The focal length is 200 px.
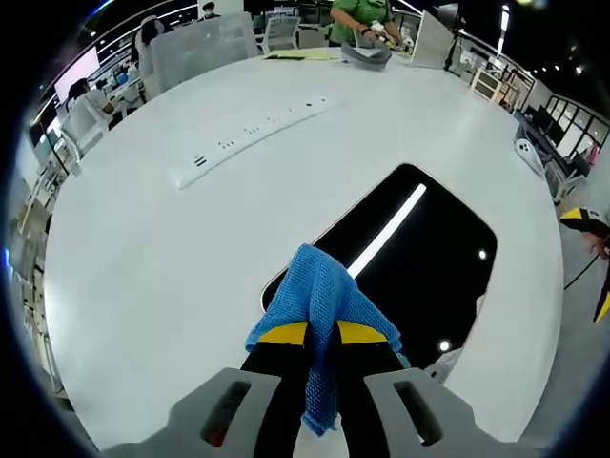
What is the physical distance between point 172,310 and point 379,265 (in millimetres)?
182

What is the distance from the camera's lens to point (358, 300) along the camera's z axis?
126 mm

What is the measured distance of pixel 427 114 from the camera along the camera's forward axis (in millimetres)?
326

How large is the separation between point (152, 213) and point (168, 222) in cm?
3.7

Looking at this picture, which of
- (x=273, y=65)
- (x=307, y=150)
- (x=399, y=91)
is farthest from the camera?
(x=273, y=65)

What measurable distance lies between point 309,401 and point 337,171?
0.207m

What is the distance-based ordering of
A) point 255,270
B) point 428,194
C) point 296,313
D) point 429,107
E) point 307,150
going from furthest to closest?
point 429,107
point 307,150
point 428,194
point 255,270
point 296,313

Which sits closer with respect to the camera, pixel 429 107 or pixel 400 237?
pixel 400 237

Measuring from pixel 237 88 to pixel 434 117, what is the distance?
17.47 inches

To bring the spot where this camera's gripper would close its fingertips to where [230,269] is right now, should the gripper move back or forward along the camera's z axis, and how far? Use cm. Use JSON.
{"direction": "forward", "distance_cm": 2.8}

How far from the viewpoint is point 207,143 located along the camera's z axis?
23.5 cm

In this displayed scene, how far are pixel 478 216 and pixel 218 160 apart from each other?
33.8cm

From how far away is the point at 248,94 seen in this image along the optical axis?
323 mm

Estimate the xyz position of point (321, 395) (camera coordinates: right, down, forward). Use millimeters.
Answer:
(3, 89, 84)

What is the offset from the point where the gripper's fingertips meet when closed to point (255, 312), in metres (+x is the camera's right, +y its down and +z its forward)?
(-0.042, 0.008, 0.013)

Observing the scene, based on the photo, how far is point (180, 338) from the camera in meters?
0.120

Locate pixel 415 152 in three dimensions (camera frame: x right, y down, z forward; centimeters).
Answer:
(14.2, -11.6, 24.6)

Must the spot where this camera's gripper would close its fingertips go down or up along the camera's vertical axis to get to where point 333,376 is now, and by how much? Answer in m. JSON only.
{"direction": "down", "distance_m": 0.028}

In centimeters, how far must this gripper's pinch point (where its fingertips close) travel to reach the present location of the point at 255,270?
5.7

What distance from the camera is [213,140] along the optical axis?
9.34 inches

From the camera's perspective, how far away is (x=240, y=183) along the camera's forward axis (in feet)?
0.646

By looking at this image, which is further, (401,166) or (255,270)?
(401,166)

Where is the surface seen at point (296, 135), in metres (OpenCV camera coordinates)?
(-0.024, -0.127, 0.241)

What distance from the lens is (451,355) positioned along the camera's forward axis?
0.126 meters

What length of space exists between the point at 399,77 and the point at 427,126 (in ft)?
1.180

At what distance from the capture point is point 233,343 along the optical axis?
0.413 feet

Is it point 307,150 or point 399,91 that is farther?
point 399,91
